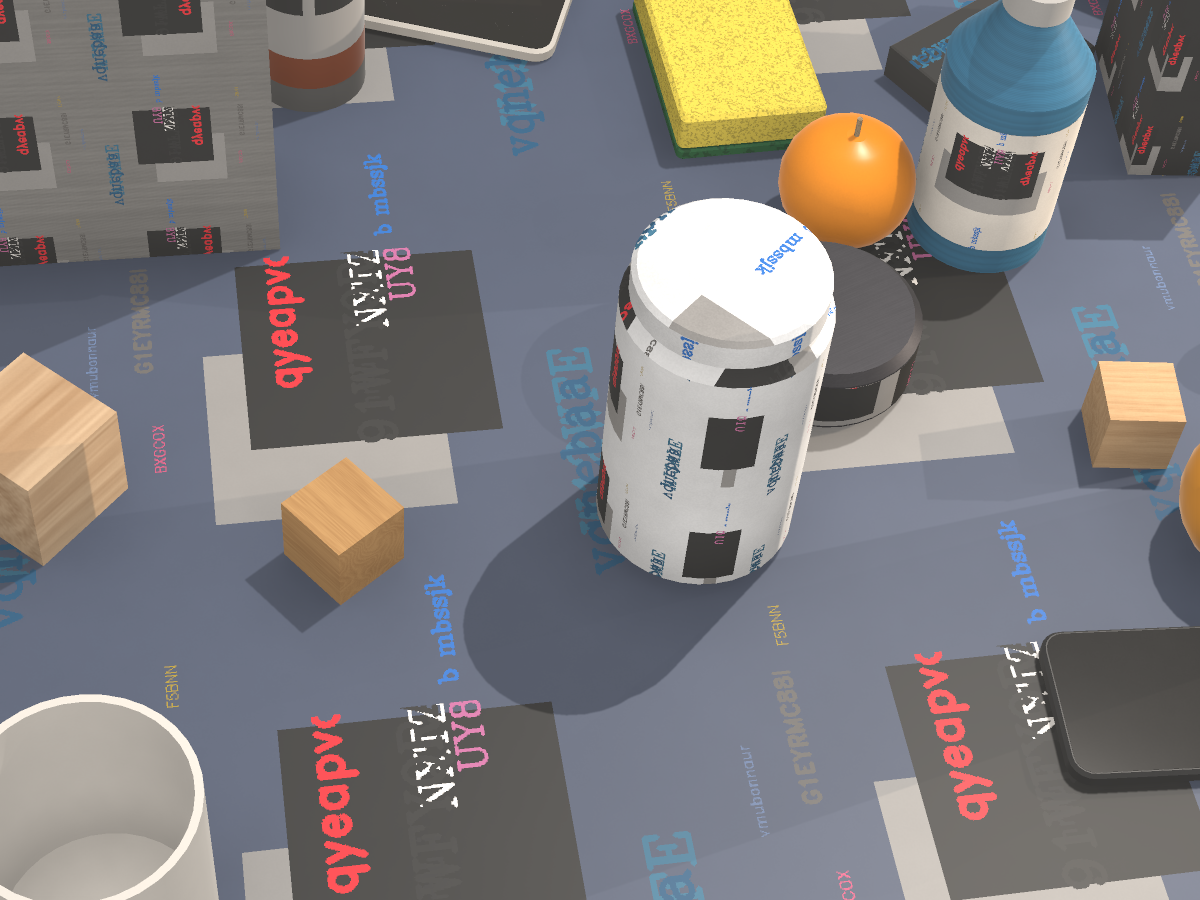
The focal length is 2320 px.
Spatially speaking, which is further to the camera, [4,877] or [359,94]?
[359,94]

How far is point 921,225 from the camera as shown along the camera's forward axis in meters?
1.073

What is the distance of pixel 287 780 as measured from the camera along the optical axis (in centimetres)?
88.3

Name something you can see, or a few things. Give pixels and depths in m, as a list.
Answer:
- jar (713, 388): 0.848 m

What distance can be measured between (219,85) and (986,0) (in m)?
0.408

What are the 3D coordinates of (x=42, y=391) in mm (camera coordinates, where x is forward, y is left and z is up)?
(928, 223, 23)

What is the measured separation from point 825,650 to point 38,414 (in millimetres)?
328

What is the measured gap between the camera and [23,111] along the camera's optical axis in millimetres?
963

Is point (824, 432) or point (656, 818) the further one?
point (824, 432)

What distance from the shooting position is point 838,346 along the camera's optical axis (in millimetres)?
992

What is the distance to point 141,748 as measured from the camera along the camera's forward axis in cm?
80.7

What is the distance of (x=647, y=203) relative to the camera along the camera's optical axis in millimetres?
1085

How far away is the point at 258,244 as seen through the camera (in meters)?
1.046

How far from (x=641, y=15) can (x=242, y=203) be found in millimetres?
241

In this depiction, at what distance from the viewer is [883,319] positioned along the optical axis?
1.003 meters

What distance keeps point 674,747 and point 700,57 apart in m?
0.368

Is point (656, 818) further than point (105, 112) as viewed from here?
No

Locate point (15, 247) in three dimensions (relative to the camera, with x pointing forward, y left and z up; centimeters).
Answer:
(102.5, 25.8, 8.9)
